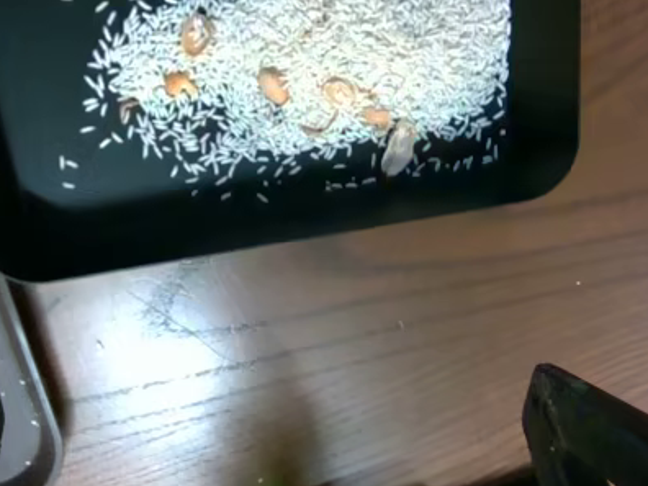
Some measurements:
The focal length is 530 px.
Query: in gripper-cam coordinates, is the black tray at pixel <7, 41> an up move or a down move?
Result: As shown by the wrist cam, the gripper reaches the black tray in aim by moving up.
Query: What is the depth gap between the gripper fingertips and the black tray, along the approach direction only? In centimeters, please.
Result: In the gripper's forward direction, the gap from the tips to the black tray measures 18.2 cm.
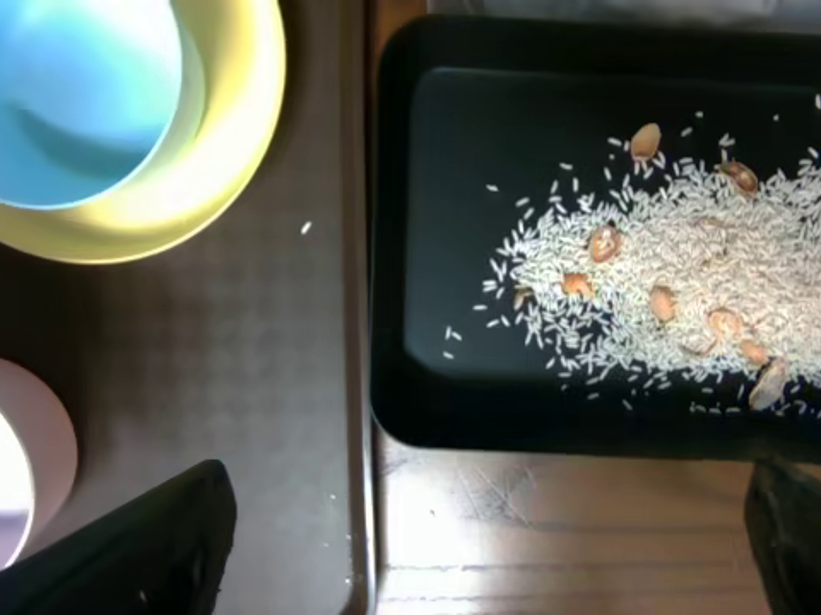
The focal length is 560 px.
Query: in gripper-cam coordinates, is the black tray at pixel <508, 94> an up move or a down move?
Result: As shown by the wrist cam, the gripper reaches the black tray at pixel <508, 94> in aim by moving up.
Query: What is the depth gap between the gripper fingertips and the black tray at pixel <508, 94>, along the approach direction only? In centimeters, please.
Result: In the gripper's forward direction, the gap from the tips to the black tray at pixel <508, 94> measures 21.7 cm.
